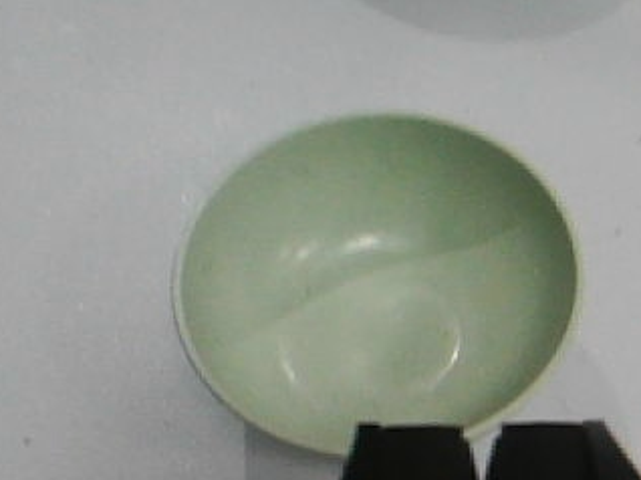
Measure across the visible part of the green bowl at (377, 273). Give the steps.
Actual size ≈ 13.4 cm
Opposite edges: (177, 309), (576, 252)
Apparent size = √((576 - 177)² + (309 - 252)²) = 403 px
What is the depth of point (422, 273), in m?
0.386
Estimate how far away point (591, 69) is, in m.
0.457
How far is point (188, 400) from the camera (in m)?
0.363
